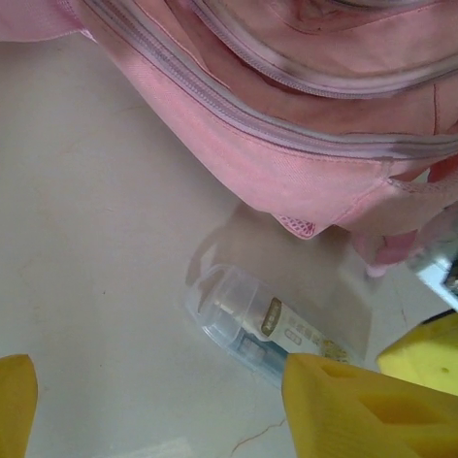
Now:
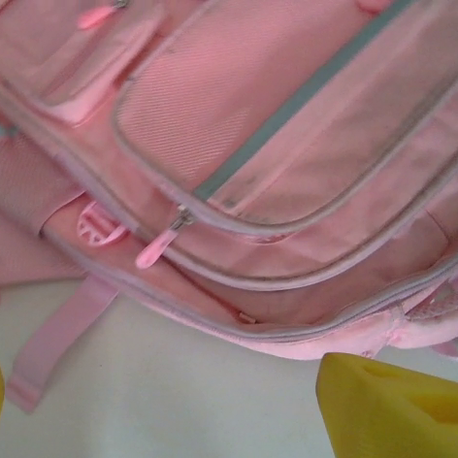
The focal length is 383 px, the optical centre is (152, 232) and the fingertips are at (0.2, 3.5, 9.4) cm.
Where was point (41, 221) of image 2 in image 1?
out of view
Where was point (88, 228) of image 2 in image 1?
out of view
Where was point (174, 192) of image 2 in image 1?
out of view
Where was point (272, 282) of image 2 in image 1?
[294, 66]
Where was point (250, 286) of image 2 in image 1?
[265, 64]
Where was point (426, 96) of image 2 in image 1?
out of view
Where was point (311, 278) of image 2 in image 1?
[338, 80]
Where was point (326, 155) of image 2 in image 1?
out of view
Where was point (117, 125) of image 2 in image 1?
out of view
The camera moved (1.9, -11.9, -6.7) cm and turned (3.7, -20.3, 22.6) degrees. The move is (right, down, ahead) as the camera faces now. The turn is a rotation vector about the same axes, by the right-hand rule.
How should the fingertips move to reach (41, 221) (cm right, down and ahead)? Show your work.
Same point in image 1: out of view, so can't triangulate
Estimated depth ≈ 25.8 cm
Right of the camera = (x − centre x) × depth / focal length = (41 − 152) × 25.8 / 383 = -7.5 cm
Down from the camera = (y − centre y) × depth / focal length = (221 − 232) × 25.8 / 383 = -0.7 cm
From the fingertips = (right, down, depth) − fingertips = (-7.5, -0.7, 25.8) − (0.2, 3.5, 9.4) = (-7.7, -4.2, 16.4) cm
Is that point where the fingertips would close? no
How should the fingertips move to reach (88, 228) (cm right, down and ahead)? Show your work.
Same point in image 1: out of view, so can't triangulate
Estimated depth ≈ 25.4 cm
Right of the camera = (x − centre x) × depth / focal length = (88 − 152) × 25.4 / 383 = -4.2 cm
Down from the camera = (y − centre y) × depth / focal length = (228 − 232) × 25.4 / 383 = -0.3 cm
From the fingertips = (right, down, depth) − fingertips = (-4.2, -0.3, 25.4) − (0.2, 3.5, 9.4) = (-4.4, -3.8, 16.0) cm
Is that point where the fingertips would close? no
